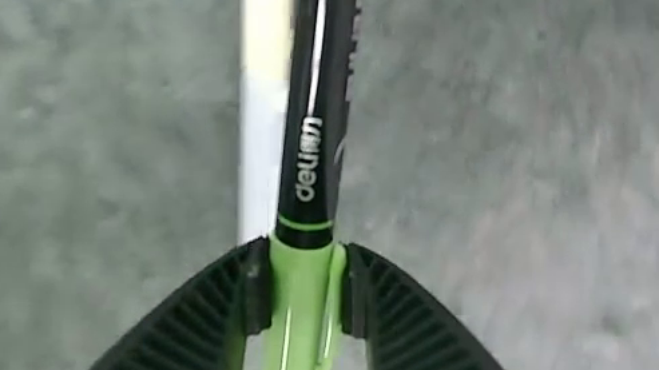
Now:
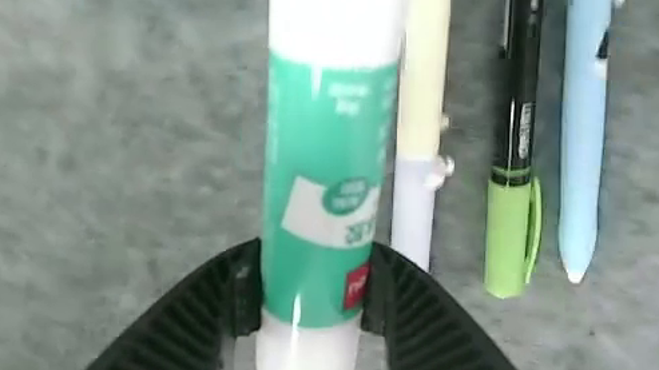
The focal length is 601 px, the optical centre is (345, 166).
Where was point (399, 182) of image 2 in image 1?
[242, 111]
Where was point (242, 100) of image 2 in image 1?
[60, 11]
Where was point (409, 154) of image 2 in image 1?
[251, 77]
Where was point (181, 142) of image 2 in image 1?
out of view
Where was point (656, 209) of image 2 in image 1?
[516, 149]
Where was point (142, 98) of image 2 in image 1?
out of view
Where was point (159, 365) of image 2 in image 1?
on the gripper
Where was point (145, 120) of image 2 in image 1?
out of view
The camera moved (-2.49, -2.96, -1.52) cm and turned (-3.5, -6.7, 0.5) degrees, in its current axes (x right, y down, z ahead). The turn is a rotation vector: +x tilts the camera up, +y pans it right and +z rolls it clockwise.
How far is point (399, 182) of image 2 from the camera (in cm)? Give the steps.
Same point in image 1: (242, 111)
Lens distortion: small
With the camera's turn undone = (242, 111) rotated by (3.5, 6.7, -0.5) degrees = (312, 75)
Parallax in y = 75 - 182 = -107 px
Pixels from centre = 75 - 166 = -91 px
Depth = (focal length * move down - pixels from centre * move ahead) / parallax = (601 * (-2.96) - (-91) * (-1.52)) / (-107) = (-1778.96 - 138.32) / (-107) = -1917.28 / (-107) = 17.9 cm
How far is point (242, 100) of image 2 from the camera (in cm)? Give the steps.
Same point in image 1: (60, 11)
Lens distortion: small
With the camera's turn undone = (60, 11) rotated by (3.5, 6.7, -0.5) degrees = (136, -18)
Parallax in y = -18 - 100 = -118 px
Pixels from centre = -18 - 166 = -184 px
Depth = (focal length * move down - pixels from centre * move ahead) / parallax = (601 * (-2.96) - (-184) * (-1.52)) / (-118) = (-1778.96 - 279.68) / (-118) = -2058.64 / (-118) = 17.4 cm
